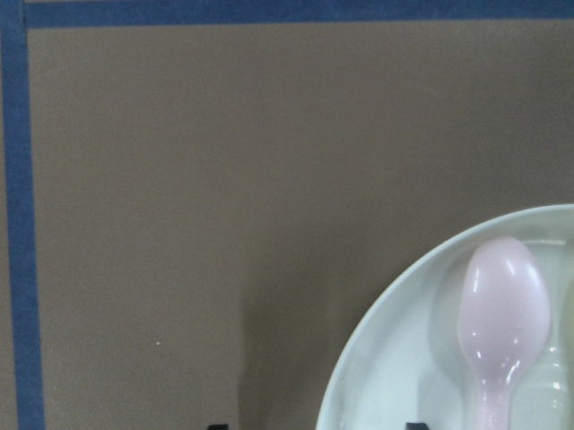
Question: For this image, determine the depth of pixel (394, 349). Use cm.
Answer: 16.1cm

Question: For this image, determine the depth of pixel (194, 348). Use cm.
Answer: 16.3cm

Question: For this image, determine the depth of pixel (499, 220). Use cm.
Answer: 15.8cm

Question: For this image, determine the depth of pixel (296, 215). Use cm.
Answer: 16.3cm

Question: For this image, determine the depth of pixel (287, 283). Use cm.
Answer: 16.4cm

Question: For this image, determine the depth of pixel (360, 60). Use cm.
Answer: 16.3cm

